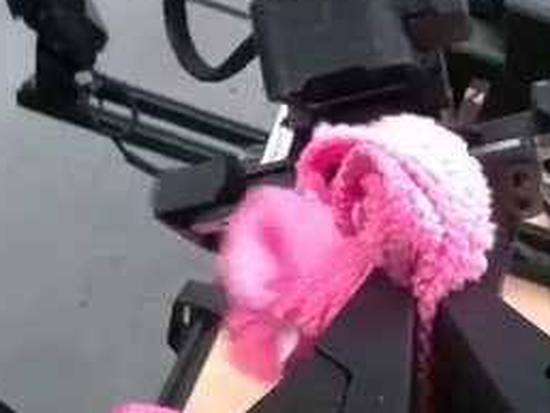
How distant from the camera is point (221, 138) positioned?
2.386ft

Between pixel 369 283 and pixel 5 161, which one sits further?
pixel 5 161

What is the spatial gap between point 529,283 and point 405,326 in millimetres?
649

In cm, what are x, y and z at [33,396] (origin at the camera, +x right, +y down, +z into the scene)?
(-45.1, 35.9, 140.5)

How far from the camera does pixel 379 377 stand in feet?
0.224

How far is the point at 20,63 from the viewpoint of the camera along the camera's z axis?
2.170m

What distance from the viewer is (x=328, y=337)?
79 millimetres

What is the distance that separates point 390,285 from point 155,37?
2.520m

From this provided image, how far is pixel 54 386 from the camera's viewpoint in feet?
4.684

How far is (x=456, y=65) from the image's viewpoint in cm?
96.2

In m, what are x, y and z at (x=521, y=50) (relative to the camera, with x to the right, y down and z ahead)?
(0.346, -0.219, 0.930)

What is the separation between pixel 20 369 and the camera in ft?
4.725

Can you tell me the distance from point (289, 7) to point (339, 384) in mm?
167

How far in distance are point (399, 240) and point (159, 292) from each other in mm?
1585

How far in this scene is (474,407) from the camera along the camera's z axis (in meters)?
0.078

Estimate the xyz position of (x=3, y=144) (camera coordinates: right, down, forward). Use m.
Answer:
(-0.693, -0.164, 1.889)

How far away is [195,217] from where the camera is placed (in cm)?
27.3

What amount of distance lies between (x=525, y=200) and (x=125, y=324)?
139.7cm

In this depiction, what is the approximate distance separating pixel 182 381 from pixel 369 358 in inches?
18.50
